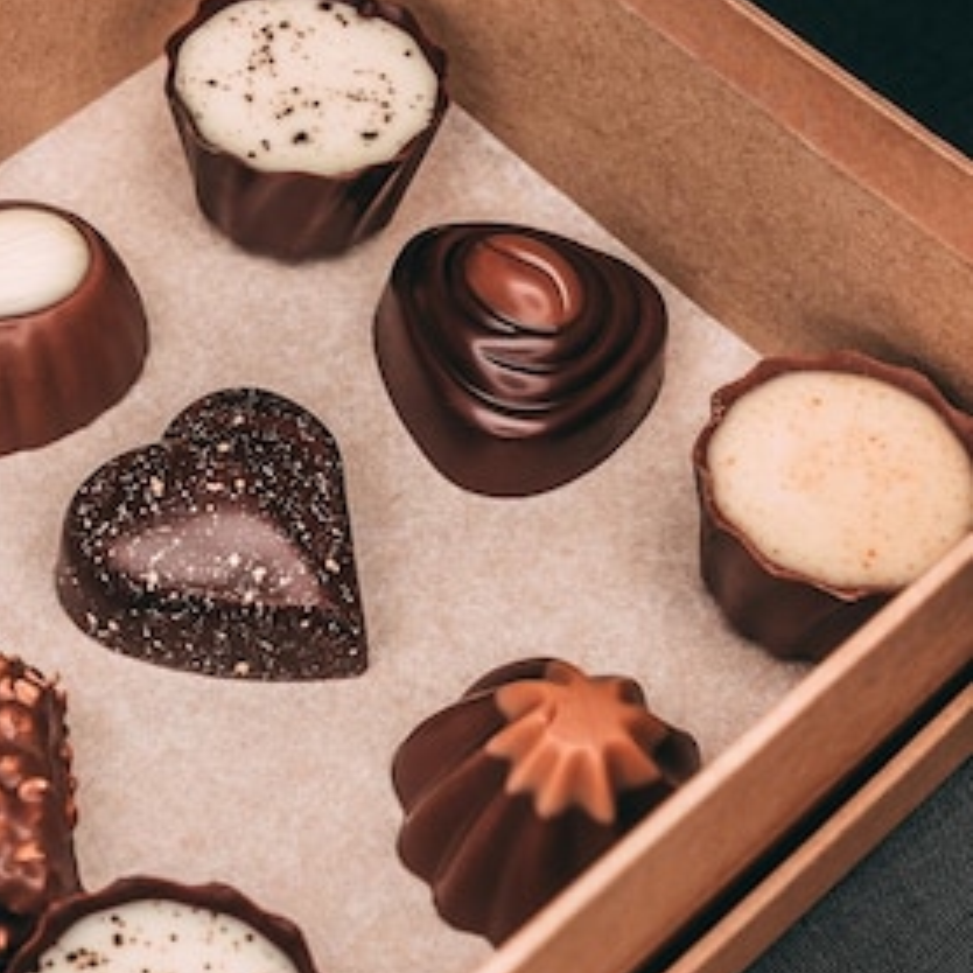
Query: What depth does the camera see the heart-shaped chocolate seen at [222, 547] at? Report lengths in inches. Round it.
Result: around 16 in
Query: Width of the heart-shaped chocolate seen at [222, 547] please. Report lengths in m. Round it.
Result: around 0.03 m
